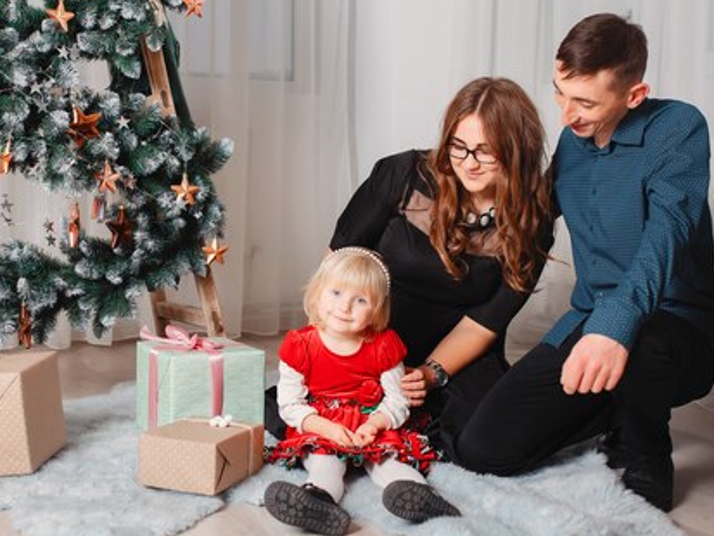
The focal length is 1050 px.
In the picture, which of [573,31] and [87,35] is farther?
[87,35]

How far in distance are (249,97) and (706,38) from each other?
1.45m

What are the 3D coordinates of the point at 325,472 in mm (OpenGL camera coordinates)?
(-55, -359, -1840)

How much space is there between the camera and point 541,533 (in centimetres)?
167

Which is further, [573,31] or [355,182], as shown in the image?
[355,182]

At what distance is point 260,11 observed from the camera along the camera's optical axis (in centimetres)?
342

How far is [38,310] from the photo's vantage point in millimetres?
2387

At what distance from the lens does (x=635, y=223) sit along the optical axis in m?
1.92

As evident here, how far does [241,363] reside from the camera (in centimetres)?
212

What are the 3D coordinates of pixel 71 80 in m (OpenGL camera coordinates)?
(-0.62, 0.41, -2.24)

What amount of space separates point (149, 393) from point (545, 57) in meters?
1.84

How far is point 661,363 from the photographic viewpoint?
5.90 feet

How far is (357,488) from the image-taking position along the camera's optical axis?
1892mm

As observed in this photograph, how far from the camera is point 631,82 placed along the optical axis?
187cm

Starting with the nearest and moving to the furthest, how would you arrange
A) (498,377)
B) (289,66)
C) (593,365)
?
1. (593,365)
2. (498,377)
3. (289,66)

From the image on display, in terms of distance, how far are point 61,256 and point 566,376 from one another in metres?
1.91

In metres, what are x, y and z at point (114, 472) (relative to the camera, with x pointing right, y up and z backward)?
(-0.45, -0.38, -1.93)

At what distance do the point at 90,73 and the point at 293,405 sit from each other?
1587mm

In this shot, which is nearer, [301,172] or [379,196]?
[379,196]

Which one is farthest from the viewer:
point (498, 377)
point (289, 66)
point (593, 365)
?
point (289, 66)

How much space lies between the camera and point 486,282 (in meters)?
2.21

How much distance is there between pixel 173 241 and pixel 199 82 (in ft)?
3.21

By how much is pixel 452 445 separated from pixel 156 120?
1.01 meters
